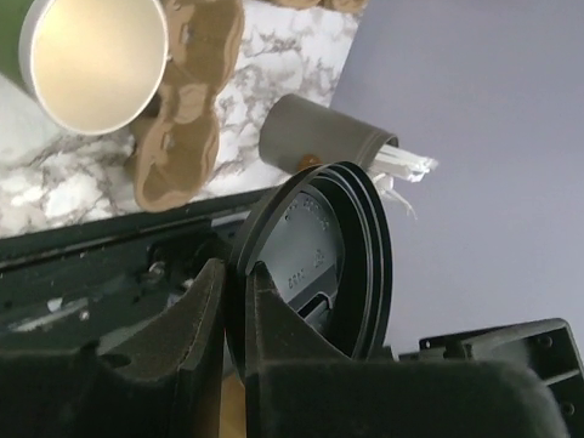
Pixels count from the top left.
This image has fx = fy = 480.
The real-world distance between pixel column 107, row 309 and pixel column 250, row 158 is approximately 269 millimetres.
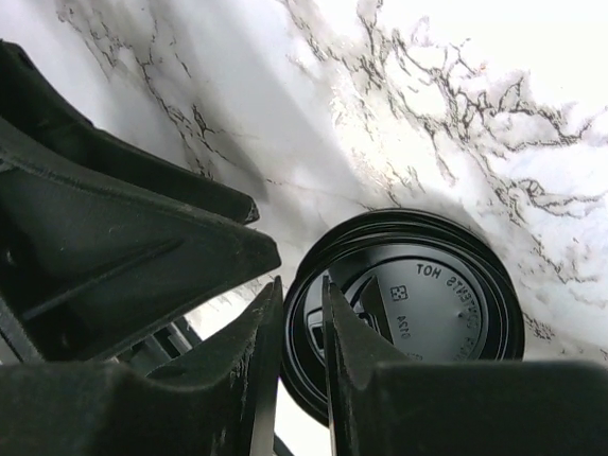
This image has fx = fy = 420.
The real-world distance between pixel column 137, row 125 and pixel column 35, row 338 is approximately 146 millimetres.
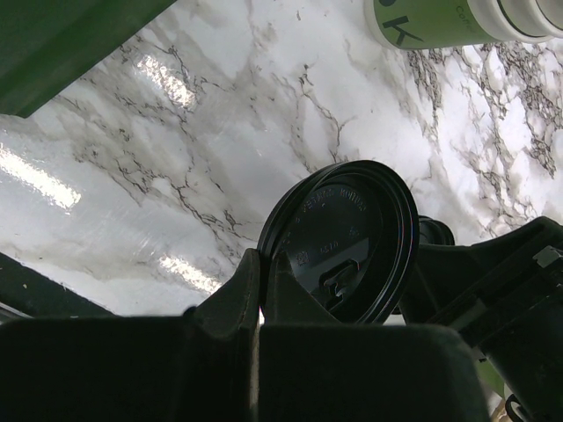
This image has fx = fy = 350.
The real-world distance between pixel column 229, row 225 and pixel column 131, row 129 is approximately 92 millimetres.
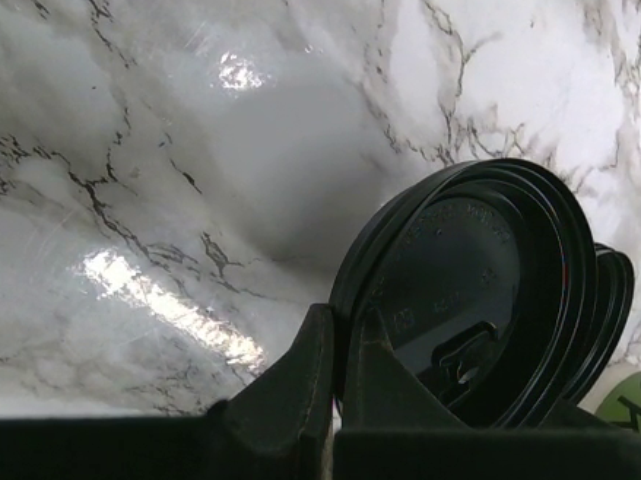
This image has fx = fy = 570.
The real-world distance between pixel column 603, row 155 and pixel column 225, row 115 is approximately 180 millimetres.
